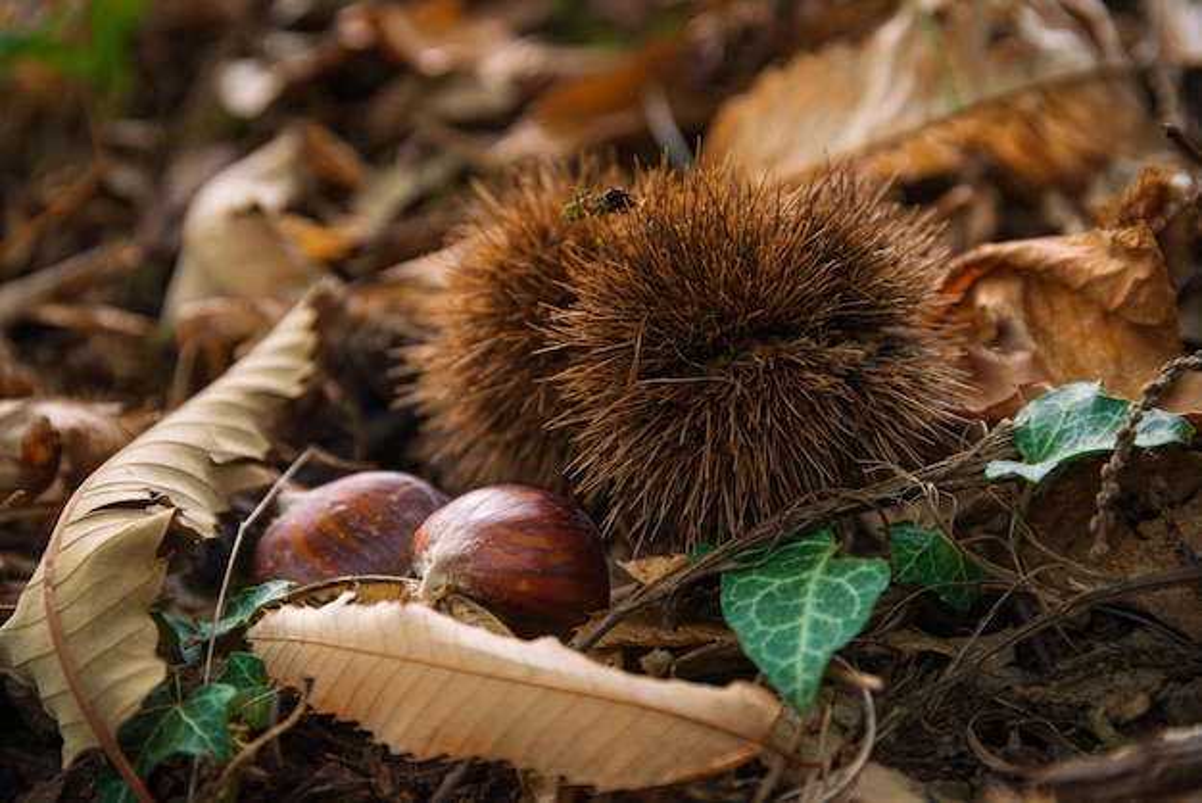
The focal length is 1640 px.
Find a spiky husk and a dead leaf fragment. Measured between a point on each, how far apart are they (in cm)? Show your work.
Spiky husk: at (747, 348), depth ≈ 26.2 cm
Dead leaf fragment: at (509, 696), depth ≈ 22.9 cm
Offset in the image plane ≈ 6.1 cm
Depth offset = 26.2 - 22.9 = 3.3 cm
Distance = sqrt(offset in the image plane^2 + depth offset^2) = sqrt(6.1^2 + 3.3^2) = 6.9 cm
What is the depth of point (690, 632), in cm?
25.7
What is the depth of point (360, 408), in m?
0.35
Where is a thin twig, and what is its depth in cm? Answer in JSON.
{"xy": [809, 519], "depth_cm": 25.6}
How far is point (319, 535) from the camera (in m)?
0.28
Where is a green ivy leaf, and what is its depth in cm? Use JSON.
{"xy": [1080, 431], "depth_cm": 25.1}
